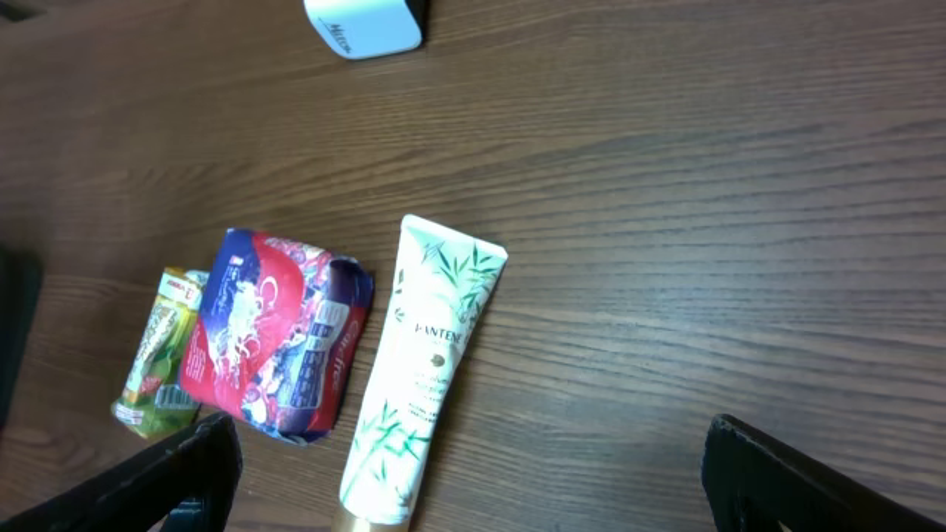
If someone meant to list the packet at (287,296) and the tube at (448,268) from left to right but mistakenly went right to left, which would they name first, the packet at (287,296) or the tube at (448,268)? the tube
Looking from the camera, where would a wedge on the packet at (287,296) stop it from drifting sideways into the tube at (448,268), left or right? right
